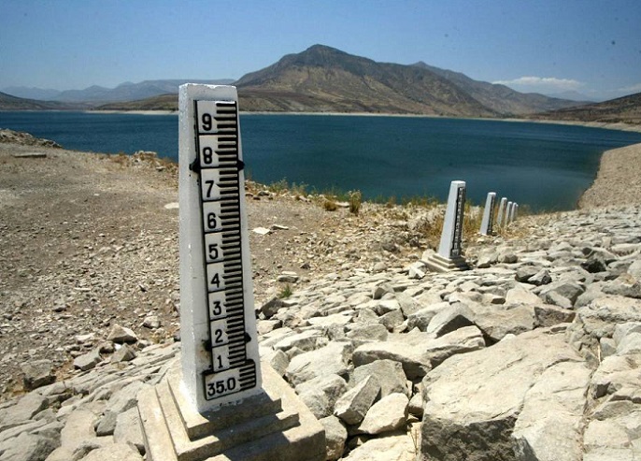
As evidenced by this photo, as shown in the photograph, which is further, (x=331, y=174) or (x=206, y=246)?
(x=331, y=174)

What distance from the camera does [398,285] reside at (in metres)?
6.73

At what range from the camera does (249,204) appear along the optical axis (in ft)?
42.3

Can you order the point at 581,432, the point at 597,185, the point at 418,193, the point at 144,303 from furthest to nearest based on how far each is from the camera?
1. the point at 597,185
2. the point at 418,193
3. the point at 144,303
4. the point at 581,432

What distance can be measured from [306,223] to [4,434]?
26.9 feet

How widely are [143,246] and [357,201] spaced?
6621mm

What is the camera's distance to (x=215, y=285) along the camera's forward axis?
8.60 ft

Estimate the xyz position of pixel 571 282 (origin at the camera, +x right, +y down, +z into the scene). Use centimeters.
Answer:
(255, 53, 449)

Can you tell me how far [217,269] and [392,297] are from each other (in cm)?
381

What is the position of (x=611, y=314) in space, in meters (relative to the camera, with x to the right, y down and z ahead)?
(2.21, 0.64, 3.36)

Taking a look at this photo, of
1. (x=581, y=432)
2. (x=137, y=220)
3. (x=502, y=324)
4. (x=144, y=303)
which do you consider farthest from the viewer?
(x=137, y=220)

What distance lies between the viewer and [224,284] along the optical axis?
2.65 m

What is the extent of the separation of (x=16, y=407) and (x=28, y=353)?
155 centimetres

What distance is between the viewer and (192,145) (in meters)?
2.38

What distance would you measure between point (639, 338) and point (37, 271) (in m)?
9.18

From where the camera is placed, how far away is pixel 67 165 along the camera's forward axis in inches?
651

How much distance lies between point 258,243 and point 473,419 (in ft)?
26.2

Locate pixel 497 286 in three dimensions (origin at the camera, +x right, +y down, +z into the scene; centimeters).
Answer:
(223, 70, 557)

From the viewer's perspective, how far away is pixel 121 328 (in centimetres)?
663

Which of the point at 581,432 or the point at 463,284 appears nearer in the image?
the point at 581,432

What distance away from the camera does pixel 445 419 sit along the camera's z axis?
257cm

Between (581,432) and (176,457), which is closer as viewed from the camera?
(581,432)

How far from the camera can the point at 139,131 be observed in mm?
67000
